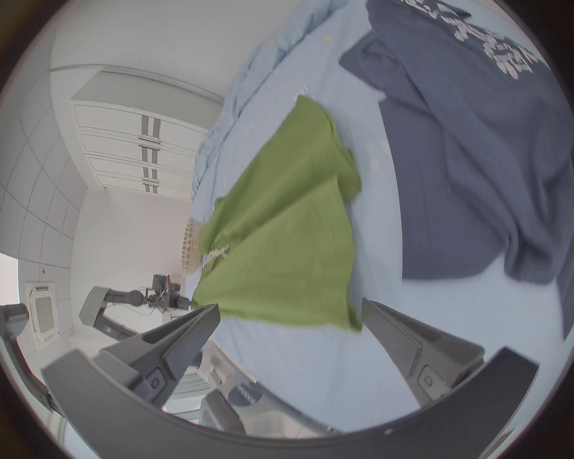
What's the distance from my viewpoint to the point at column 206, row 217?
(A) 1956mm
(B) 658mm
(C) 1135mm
B
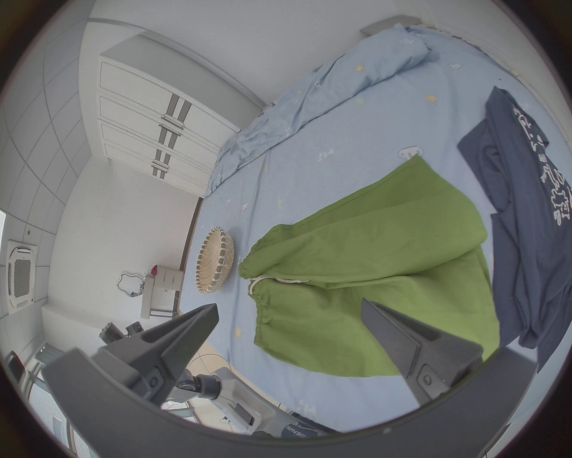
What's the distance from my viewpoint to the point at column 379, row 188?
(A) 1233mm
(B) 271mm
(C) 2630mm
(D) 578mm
B
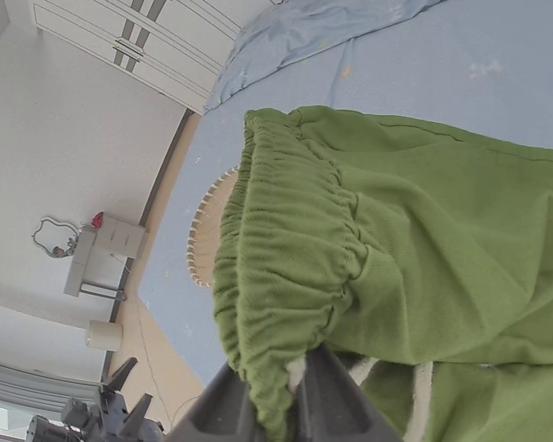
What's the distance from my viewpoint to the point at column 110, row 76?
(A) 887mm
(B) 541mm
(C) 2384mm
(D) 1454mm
C
